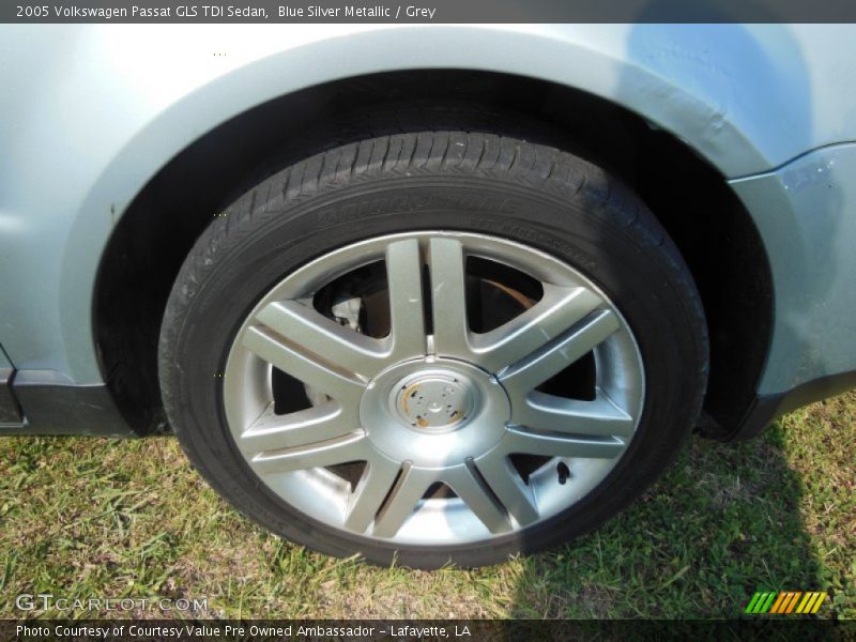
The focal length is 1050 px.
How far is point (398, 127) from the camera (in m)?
1.108
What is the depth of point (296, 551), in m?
1.379
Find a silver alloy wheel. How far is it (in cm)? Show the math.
Location: (434, 395)
Opposite edges: (223, 401), (643, 388)
Size in pixels = √((643 − 223)² + (401 − 388)²) = 420 px
True size ≈ 48.9 cm
Distance = focal length × true size / size in pixels = 1050 × 48.9 / 420 = 122.2 cm
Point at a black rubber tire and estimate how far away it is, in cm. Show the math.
Location: (433, 200)
Opposite edges: (164, 316), (694, 290)
Size in pixels = √((694 − 164)² + (316 − 290)²) = 531 px
True size ≈ 56.1 cm
Distance = focal length × true size / size in pixels = 1050 × 56.1 / 531 = 110.9 cm
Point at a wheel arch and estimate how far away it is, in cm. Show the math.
Location: (467, 107)
Opposite edges: (119, 219), (739, 209)
Size in pixels = √((739 − 119)² + (219 − 209)²) = 620 px
True size ≈ 70.3 cm
Distance = focal length × true size / size in pixels = 1050 × 70.3 / 620 = 119.1 cm
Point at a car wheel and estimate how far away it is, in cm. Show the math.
Location: (433, 350)
Opposite edges: (159, 363), (703, 337)
Size in pixels = √((703 − 159)² + (363 − 337)²) = 545 px
True size ≈ 61.4 cm
Distance = focal length × true size / size in pixels = 1050 × 61.4 / 545 = 118.3 cm
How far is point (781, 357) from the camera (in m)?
1.198
